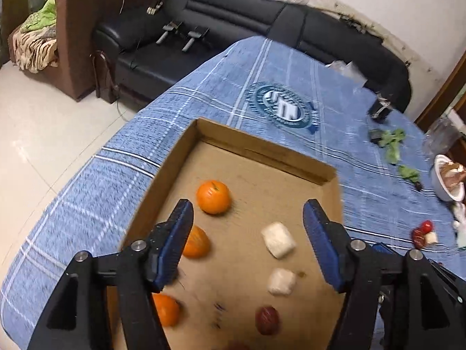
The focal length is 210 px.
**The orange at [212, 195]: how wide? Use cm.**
3.4 cm

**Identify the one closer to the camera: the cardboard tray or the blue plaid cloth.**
the cardboard tray

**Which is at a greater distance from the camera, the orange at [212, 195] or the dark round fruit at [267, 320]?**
the orange

